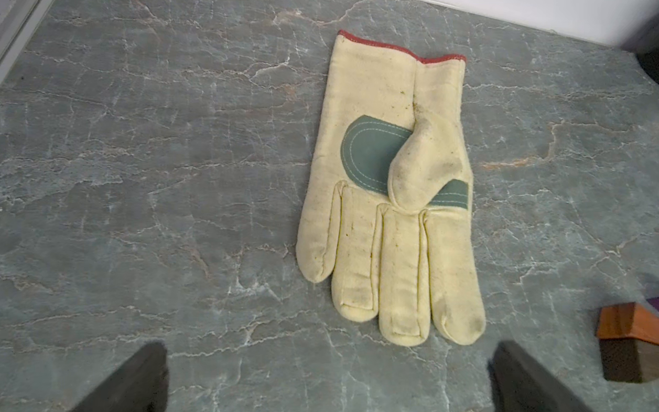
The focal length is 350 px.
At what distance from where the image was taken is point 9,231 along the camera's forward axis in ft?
0.756

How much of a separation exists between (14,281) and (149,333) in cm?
8.9

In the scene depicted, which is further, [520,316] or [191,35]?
[191,35]

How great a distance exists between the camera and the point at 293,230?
0.883 feet

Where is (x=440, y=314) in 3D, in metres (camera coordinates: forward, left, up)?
(0.254, -0.076, -0.068)

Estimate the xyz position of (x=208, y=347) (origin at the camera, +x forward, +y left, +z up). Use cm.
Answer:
(23.3, 7.7, -8.2)

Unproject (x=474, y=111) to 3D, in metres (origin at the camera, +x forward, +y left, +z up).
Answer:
(0.345, -0.143, 0.088)

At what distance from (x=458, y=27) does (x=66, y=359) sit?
439mm

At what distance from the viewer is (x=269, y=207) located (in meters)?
0.272

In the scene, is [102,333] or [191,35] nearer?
[102,333]

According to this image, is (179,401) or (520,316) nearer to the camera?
(179,401)

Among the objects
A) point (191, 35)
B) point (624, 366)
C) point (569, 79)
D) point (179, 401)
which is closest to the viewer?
point (179, 401)

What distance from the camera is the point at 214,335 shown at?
0.236m

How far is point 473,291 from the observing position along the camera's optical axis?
263 mm

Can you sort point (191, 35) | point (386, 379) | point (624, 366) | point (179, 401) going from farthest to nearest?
point (191, 35) → point (624, 366) → point (386, 379) → point (179, 401)

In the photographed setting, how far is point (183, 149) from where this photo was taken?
272 mm

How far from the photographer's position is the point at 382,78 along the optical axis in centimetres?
32.1

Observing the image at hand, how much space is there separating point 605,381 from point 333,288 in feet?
0.702

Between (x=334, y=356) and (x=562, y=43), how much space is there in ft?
1.379

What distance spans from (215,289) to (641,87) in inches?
19.91

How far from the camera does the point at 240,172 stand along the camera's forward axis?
0.904ft

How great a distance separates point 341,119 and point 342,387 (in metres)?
0.187

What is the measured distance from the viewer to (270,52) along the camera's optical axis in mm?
320
